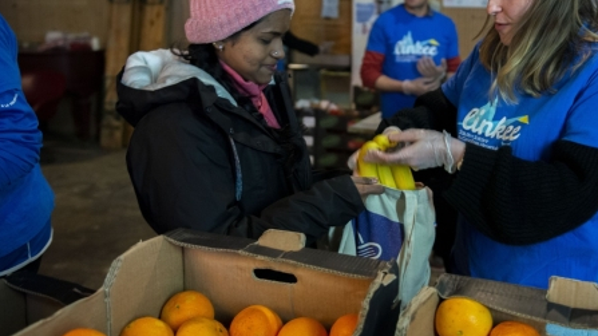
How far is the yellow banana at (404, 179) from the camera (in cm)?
149.5
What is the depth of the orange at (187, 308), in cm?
105.2
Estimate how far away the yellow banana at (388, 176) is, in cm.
149.6
